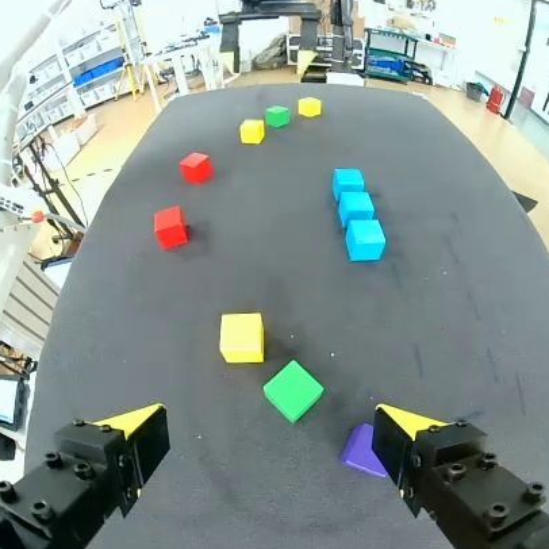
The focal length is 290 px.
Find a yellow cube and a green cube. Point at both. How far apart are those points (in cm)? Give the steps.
Yellow cube: at (240, 329), depth ≈ 21.0 cm
Green cube: at (294, 390), depth ≈ 18.8 cm
Difference in the image plane ≈ 5.6 cm
Depth difference = 21.0 − 18.8 = 2.2 cm
Distance = √(difference in the image plane² + depth difference²) = √(5.6² + 2.2²) = 6.0 cm
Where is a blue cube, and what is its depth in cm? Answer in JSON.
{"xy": [367, 238], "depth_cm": 25.1}
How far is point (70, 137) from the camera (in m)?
1.90
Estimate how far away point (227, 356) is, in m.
0.21
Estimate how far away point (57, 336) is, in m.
0.25
